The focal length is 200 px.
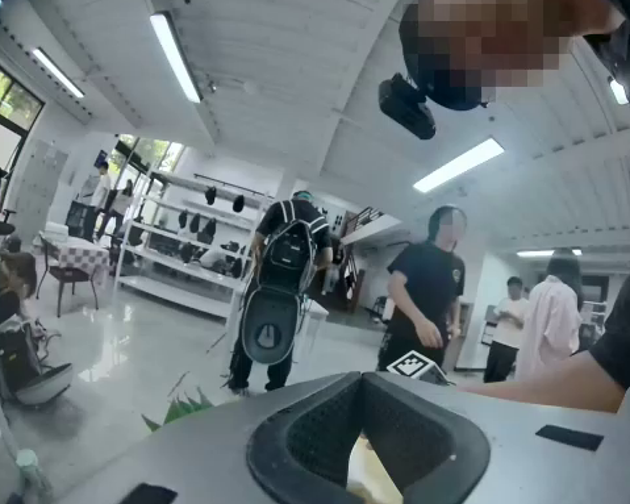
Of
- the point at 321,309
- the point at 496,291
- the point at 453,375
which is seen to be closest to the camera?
the point at 321,309

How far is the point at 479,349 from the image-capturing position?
105.23 inches

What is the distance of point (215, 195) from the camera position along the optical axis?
2.76 m

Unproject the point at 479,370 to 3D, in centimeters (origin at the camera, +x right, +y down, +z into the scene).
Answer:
(312.5, 229.8, 261.8)

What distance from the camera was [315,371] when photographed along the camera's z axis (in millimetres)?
1988

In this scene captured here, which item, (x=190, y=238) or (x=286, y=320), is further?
(x=190, y=238)

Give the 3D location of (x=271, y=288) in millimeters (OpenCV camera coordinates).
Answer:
(-273, 225, 1235)

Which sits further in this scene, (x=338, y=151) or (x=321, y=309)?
(x=338, y=151)

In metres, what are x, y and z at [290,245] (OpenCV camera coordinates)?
(-0.159, -0.042, 1.280)

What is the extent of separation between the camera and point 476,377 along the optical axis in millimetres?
2364

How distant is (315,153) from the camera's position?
3.09m

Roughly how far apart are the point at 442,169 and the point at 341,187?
1967mm

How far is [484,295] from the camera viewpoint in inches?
109.53

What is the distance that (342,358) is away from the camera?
255.7cm

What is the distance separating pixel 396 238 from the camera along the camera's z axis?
16.358 ft

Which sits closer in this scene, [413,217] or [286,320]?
[286,320]

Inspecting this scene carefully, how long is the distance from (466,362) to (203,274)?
4620mm

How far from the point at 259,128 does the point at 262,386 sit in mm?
3284

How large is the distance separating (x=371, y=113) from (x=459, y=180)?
5.101 feet

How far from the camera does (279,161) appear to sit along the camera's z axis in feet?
11.27

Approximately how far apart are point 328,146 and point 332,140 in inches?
5.96

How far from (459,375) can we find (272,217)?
3697 mm

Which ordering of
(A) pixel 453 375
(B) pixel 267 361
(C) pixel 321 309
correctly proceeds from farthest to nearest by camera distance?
(A) pixel 453 375 → (C) pixel 321 309 → (B) pixel 267 361
